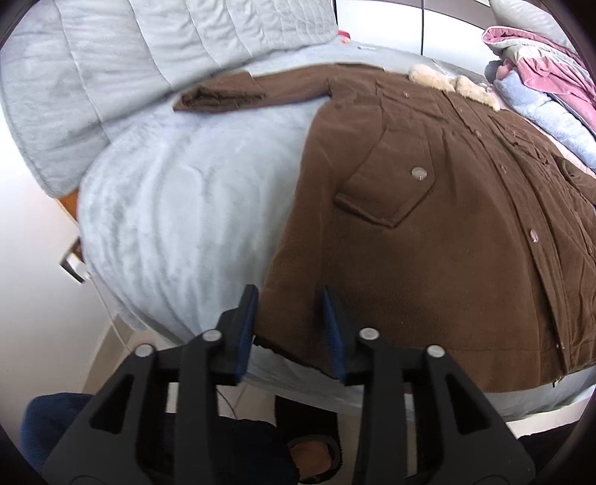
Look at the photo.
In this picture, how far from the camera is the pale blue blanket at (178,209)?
~205 millimetres
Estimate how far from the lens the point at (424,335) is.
~98 millimetres
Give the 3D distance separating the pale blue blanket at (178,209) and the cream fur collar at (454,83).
~699 millimetres
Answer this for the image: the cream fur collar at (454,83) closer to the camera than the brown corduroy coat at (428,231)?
Nope
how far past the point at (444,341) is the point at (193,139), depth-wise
~192 millimetres
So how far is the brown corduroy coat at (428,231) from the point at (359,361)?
~111 millimetres
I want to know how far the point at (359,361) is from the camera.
~65 millimetres
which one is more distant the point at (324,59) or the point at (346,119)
The point at (324,59)
